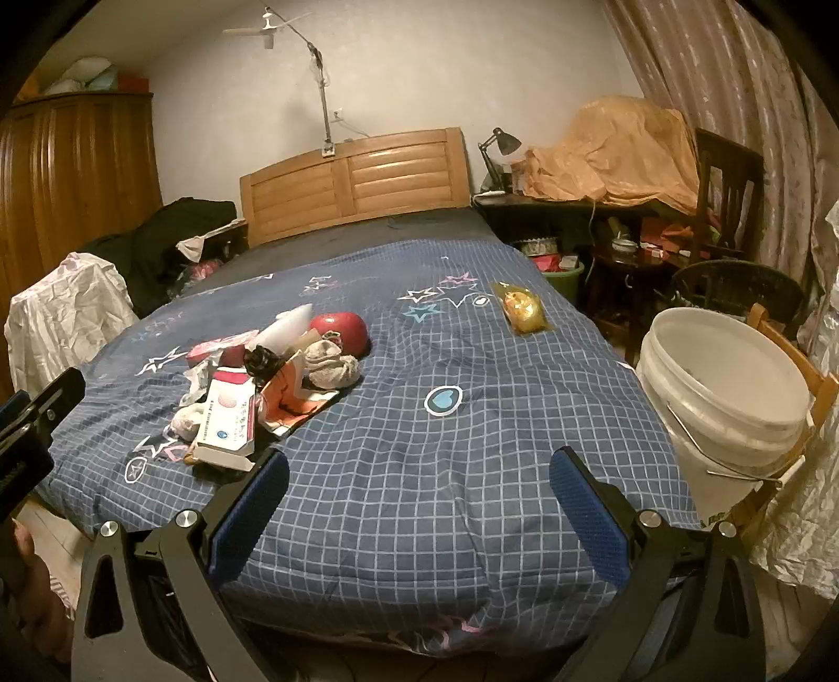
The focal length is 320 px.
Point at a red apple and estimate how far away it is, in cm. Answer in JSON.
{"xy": [345, 330], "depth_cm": 40.0}
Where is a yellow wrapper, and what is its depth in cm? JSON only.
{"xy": [523, 306], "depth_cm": 39.3}
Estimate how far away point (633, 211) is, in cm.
108.7
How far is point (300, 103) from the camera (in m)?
1.513
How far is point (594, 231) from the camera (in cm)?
122.3
